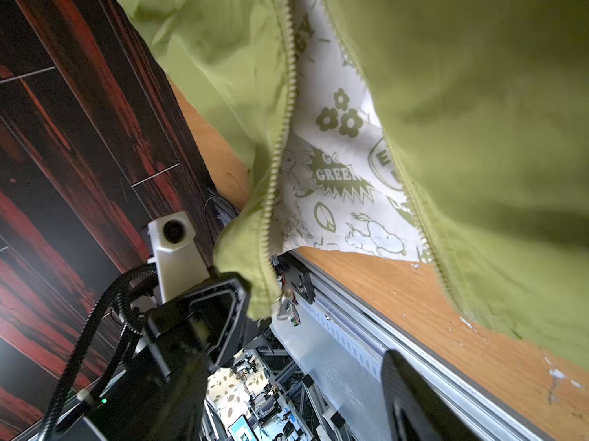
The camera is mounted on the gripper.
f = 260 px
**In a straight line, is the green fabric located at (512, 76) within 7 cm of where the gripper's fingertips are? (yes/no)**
no

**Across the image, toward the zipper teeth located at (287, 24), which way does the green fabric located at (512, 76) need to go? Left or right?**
left

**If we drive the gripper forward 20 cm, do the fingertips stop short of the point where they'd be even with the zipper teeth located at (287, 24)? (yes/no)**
no

